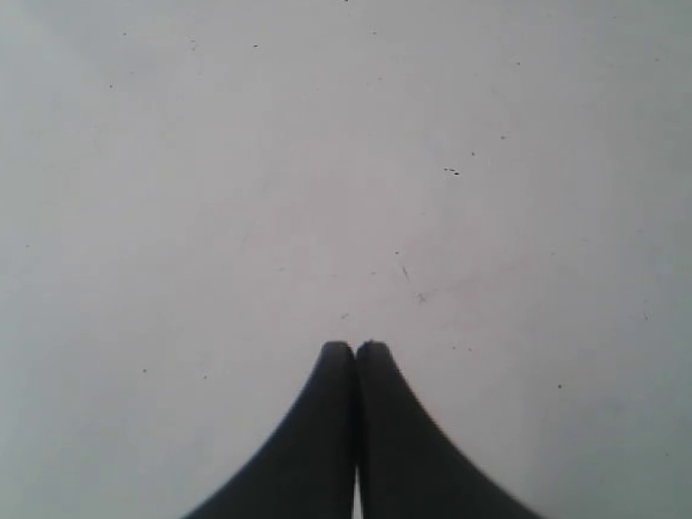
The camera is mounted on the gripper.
Measured from the camera, the farther of the spot at pixel x=49, y=390 and the spot at pixel x=239, y=489 is the spot at pixel x=49, y=390.
The photo places the spot at pixel x=587, y=163 at a depth of 31 centimetres.
From the lens, the spot at pixel x=244, y=36 is about 46 centimetres away.
The camera's distance to the spot at pixel x=442, y=61 comes out to 38 centimetres.
The spot at pixel x=175, y=267 is at a depth of 32 centimetres.
The spot at pixel x=239, y=489 lies at a distance from the spot at pixel x=175, y=267 of about 27 centimetres.
The distance from the camera to the spot at pixel x=649, y=410 is 23 centimetres.
Measured in 3D, the distance from the spot at pixel x=49, y=390 to the spot at pixel x=649, y=410 is 26 centimetres.
